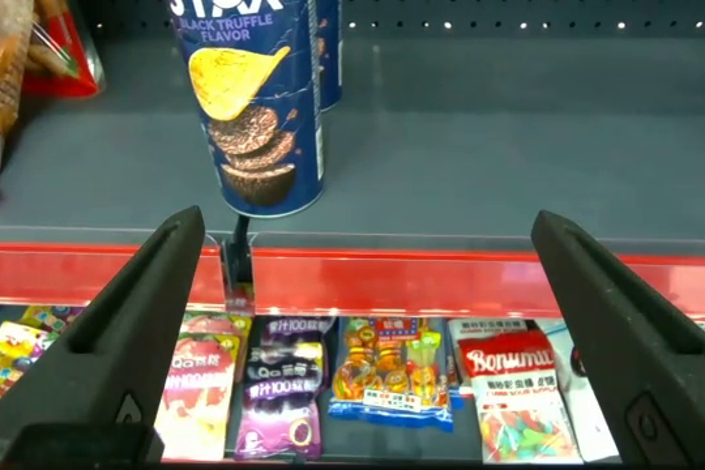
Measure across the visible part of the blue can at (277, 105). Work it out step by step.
Real size: about 6.0 cm
Edges: (200, 109), (319, 104)
Apparent size = sqrt((319 - 200)^2 + (109 - 104)^2) = 119 px
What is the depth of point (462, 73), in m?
0.39
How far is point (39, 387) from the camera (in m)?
0.07
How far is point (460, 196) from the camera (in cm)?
27.2
